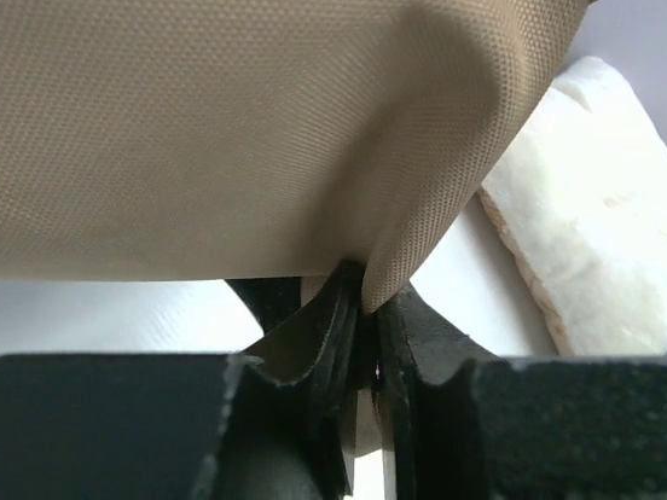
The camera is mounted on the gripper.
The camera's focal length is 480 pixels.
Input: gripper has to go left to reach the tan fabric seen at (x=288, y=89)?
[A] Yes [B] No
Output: A
